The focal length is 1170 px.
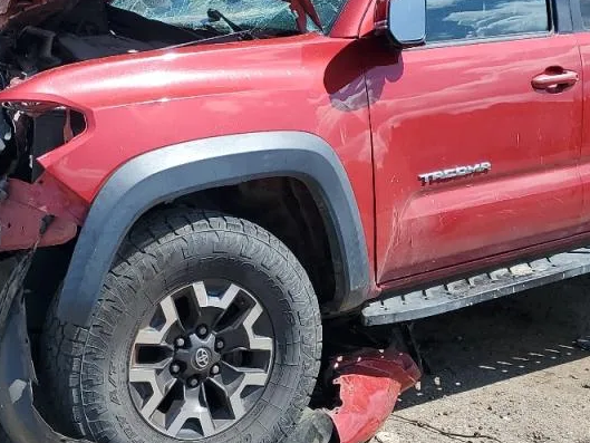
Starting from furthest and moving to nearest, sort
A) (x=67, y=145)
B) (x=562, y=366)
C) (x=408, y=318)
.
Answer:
1. (x=562, y=366)
2. (x=408, y=318)
3. (x=67, y=145)

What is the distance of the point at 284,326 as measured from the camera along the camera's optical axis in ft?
12.7

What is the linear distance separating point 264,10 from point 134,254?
124 cm

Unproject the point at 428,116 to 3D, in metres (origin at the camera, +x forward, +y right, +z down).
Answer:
(4.19, 0.48, -0.38)

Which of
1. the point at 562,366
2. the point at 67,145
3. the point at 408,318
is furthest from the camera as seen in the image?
the point at 562,366

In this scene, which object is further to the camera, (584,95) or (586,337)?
(586,337)

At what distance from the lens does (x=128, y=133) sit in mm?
3535

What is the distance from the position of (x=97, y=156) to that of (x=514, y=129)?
1768 millimetres

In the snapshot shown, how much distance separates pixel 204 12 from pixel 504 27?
3.87 feet

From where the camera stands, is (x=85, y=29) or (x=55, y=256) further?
(x=85, y=29)

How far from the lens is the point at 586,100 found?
4.78m

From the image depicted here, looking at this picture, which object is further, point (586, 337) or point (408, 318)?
point (586, 337)

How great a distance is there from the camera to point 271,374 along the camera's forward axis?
3.88m

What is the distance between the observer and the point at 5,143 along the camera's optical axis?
3661 mm

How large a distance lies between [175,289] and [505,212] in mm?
1506

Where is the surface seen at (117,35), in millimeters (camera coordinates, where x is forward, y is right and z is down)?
(4541, -690, -724)

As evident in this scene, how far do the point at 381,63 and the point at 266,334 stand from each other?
3.39 feet

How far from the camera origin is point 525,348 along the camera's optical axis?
5470 mm

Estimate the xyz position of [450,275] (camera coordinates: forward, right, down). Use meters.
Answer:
(4.50, 0.60, 0.21)

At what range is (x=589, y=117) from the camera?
4.80 metres

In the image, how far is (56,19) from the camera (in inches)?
176

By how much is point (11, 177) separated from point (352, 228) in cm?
115

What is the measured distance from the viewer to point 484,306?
594cm
